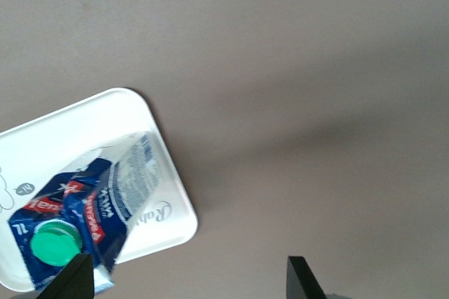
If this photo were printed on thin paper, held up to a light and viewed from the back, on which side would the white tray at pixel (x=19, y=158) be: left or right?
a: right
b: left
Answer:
a: right
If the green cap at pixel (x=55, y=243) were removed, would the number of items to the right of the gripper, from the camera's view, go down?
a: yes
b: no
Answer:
b: no
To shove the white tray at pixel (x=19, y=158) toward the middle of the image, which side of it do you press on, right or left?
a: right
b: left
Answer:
b: left
